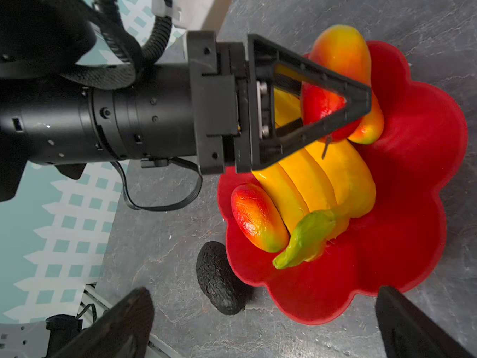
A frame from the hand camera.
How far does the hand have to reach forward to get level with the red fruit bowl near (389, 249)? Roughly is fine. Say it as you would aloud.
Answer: Eighty millimetres.
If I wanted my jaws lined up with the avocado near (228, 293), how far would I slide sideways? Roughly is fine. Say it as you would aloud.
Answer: Left: thirty-nine millimetres.
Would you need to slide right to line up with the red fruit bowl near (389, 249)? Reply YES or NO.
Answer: YES.
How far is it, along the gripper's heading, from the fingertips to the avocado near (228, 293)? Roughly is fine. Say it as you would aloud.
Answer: One hundred twenty-two millimetres.
